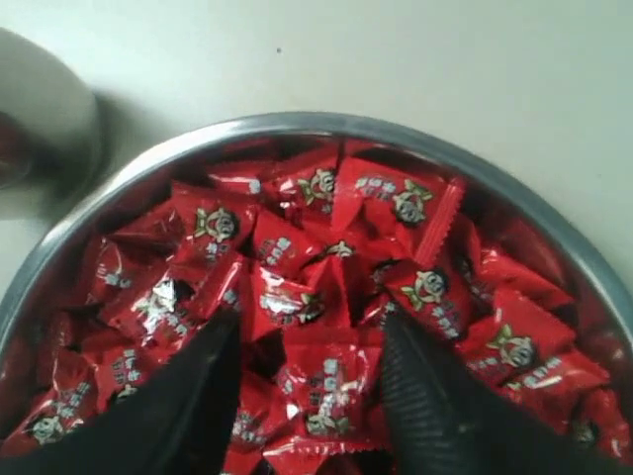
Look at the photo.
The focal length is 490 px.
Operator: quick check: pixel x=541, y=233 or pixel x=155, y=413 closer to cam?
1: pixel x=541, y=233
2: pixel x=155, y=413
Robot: 2
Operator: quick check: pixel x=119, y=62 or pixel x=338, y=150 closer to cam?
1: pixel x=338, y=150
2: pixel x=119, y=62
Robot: 1
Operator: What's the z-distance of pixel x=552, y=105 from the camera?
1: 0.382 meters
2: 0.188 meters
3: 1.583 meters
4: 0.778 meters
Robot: 2
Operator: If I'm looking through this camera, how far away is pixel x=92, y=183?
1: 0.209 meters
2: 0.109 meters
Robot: 1
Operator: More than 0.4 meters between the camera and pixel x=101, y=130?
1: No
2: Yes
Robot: 1
